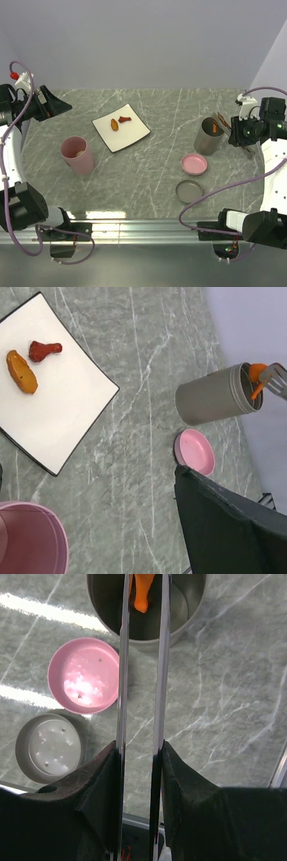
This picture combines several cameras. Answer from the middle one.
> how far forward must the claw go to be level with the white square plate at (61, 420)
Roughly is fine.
10 inches
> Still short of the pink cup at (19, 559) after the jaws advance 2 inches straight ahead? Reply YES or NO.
NO
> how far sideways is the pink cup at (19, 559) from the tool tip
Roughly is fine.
4 inches left
